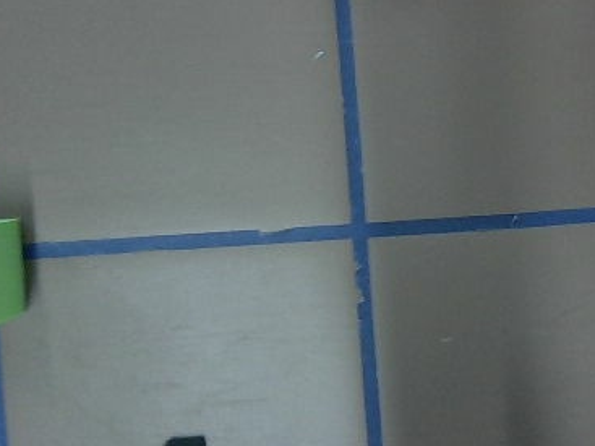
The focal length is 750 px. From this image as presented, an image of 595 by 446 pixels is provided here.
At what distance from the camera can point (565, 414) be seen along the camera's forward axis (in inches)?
18.88

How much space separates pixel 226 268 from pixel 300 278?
0.05 metres

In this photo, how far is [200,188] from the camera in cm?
48.7

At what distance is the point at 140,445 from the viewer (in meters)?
0.50

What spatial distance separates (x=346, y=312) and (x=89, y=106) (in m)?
0.21

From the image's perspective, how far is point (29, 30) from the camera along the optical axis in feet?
1.60

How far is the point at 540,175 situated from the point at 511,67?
0.237 feet

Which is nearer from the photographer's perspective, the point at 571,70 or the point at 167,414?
the point at 571,70

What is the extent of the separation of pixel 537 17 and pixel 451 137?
95 mm

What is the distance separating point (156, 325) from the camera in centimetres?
49.6

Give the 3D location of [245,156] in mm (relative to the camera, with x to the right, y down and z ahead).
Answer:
(-33, -43, 484)

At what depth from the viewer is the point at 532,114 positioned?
46.7 cm

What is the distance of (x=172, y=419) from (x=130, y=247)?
0.371 ft

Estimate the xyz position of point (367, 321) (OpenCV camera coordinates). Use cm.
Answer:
(4.5, 6.3, 48.5)

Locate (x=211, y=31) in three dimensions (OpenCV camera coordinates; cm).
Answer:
(-5.4, -12.2, 48.0)

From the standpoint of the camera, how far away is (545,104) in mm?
466

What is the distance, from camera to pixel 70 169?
1.618ft

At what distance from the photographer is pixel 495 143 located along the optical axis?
47.1 centimetres

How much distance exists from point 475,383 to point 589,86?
0.20 metres
